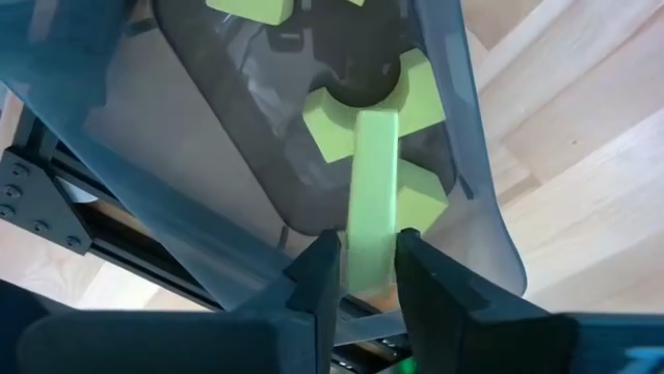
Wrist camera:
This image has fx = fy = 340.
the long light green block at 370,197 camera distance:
10.1 centimeters
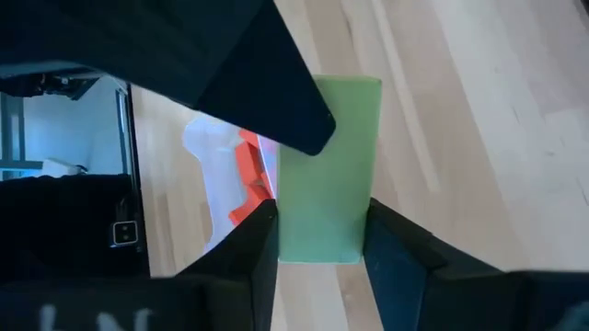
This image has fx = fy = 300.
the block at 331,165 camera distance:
9.3 centimeters
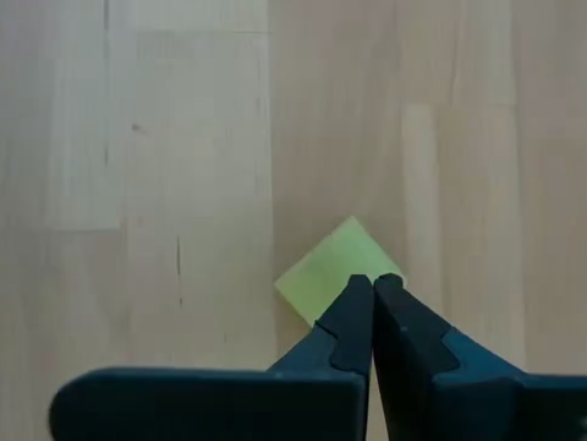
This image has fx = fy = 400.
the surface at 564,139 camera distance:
14.3 centimeters
